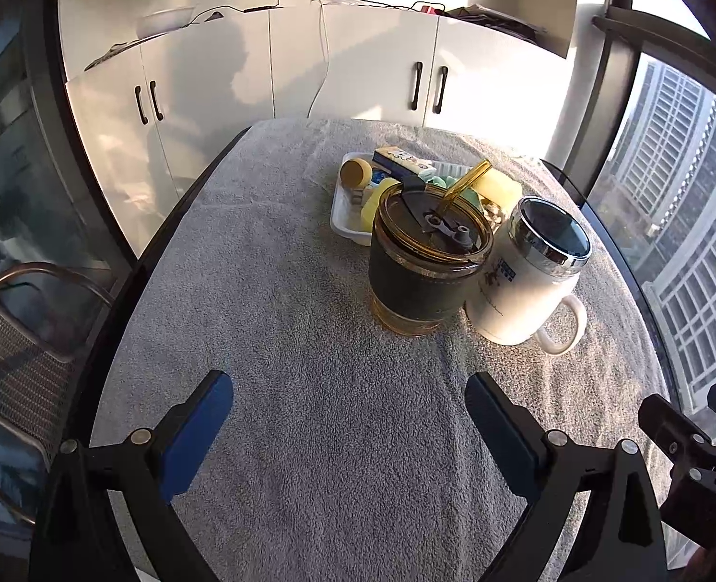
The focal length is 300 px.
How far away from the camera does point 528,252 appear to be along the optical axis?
19.1 cm

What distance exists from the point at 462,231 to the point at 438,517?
0.205 metres

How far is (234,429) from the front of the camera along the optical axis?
7.74 inches

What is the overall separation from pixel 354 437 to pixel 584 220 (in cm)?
53.7

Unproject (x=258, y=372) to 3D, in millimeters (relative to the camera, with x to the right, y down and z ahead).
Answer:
(-82, 67, 228)

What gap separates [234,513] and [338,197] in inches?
12.94

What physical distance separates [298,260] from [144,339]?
18.3 centimetres

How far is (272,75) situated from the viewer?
0.555 m

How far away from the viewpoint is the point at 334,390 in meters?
0.225

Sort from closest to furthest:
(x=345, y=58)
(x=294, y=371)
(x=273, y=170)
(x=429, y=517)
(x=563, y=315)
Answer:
(x=429, y=517) < (x=294, y=371) < (x=563, y=315) < (x=273, y=170) < (x=345, y=58)

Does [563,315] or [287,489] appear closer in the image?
[287,489]

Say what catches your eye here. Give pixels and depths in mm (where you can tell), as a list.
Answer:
- amber glass tumbler (427,259)
- white lidded mug (527,283): 200 mm

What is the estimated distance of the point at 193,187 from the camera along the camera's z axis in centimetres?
40.2

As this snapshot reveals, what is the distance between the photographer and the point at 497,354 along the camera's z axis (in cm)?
25.1

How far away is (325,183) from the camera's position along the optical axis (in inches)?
15.89

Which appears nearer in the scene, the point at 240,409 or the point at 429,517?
the point at 429,517

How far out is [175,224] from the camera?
345 millimetres

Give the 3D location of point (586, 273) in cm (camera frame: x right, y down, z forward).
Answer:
(33.1, -2.5, 33.3)
